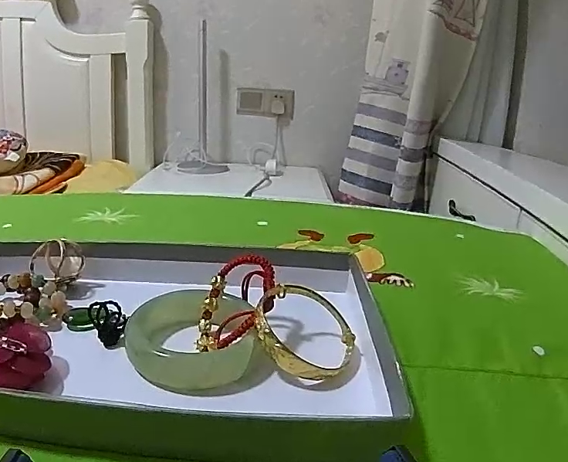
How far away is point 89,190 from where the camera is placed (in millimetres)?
1204

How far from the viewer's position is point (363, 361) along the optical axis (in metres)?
0.263

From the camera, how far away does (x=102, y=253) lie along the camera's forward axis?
33.3 centimetres

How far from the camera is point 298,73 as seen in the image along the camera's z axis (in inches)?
56.76

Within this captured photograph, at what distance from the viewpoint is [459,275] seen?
16.14 inches

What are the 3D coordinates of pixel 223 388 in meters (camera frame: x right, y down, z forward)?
(-0.030, 0.080, 0.234)

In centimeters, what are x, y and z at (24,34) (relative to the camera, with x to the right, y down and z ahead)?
(-81.2, -70.2, 132.7)

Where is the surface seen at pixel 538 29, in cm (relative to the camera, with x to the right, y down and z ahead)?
(58.9, -48.4, 91.4)

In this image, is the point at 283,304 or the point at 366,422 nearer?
the point at 366,422

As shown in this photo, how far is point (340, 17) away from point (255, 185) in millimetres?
620

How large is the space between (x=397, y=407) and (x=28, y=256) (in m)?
0.287

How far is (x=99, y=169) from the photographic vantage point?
4.332 ft

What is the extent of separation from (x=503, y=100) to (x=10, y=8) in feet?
4.830

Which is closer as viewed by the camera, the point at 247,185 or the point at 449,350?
the point at 449,350

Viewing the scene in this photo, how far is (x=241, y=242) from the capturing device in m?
0.438

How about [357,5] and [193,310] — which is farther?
[357,5]

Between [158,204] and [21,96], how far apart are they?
121.5cm

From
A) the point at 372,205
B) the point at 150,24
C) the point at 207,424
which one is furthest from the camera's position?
the point at 150,24

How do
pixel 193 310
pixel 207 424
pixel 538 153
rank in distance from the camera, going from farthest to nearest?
pixel 538 153, pixel 193 310, pixel 207 424

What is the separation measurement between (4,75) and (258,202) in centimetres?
131.9

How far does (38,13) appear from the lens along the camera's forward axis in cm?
130.6

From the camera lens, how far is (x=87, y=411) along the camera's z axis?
0.567 ft

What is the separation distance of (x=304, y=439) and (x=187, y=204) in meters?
0.394
